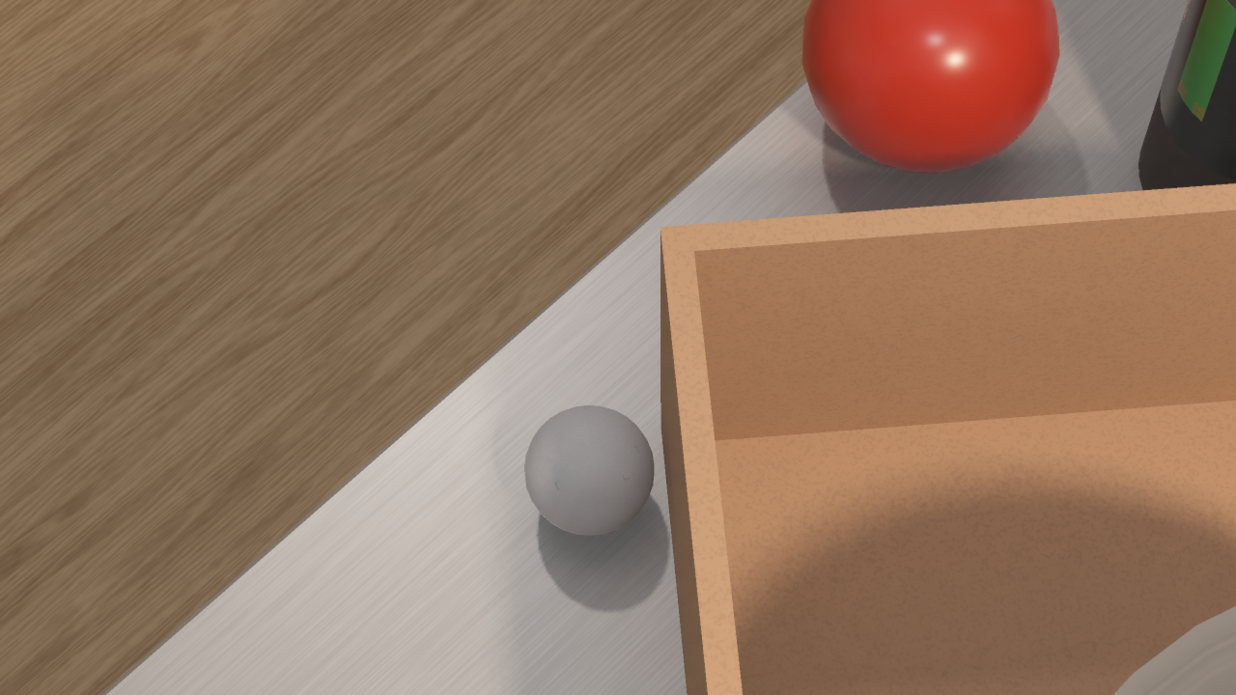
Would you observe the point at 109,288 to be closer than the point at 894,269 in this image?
No

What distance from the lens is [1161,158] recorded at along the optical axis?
0.77 metres

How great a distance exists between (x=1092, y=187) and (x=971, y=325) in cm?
12.4

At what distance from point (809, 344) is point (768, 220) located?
60 millimetres

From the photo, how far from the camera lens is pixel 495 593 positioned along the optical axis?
28.55 inches

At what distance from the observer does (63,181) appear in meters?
1.88

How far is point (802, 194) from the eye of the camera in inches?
31.22

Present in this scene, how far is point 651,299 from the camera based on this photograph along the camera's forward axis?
0.77 m

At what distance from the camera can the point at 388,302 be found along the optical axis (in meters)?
1.82

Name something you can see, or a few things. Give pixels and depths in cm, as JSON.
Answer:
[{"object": "ball", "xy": [589, 470], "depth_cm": 70.3}]

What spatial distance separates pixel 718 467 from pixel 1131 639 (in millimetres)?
136

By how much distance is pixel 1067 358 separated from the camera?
2.347 feet

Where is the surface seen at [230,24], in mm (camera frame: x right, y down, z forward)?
(-320, -267, 1952)

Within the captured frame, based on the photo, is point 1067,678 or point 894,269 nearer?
point 894,269

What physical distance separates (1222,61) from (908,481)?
159 millimetres

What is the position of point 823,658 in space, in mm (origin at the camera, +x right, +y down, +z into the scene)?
(62, 94, 710)

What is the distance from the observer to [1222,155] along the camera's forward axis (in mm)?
738
